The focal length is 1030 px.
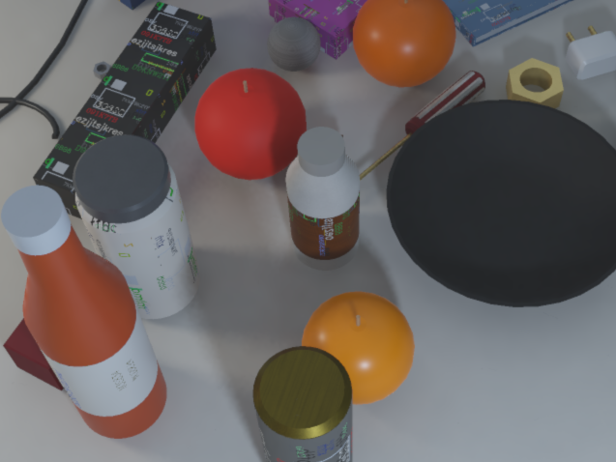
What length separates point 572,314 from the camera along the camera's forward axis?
2.334 feet

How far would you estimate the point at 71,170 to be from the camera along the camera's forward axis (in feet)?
2.441

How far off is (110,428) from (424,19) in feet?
1.213

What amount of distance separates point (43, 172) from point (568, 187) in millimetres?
382

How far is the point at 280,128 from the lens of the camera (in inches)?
28.63

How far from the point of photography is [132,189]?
2.000ft

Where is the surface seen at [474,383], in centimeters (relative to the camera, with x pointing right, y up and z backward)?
(11.0, -10.1, -68.8)

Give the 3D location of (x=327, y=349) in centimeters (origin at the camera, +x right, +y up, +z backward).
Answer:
(1.2, -7.3, -63.8)

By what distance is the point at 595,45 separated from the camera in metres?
0.806

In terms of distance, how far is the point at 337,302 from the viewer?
0.654m

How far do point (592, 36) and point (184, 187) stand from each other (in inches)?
13.34

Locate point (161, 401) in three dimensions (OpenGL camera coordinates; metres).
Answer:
(-0.096, -0.113, -0.678)

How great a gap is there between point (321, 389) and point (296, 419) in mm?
21

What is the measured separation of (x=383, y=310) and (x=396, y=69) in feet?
0.706

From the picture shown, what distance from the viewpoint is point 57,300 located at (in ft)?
1.759

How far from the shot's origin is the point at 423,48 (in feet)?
2.517

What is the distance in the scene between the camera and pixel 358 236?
73.1 centimetres

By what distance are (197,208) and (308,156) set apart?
151 millimetres
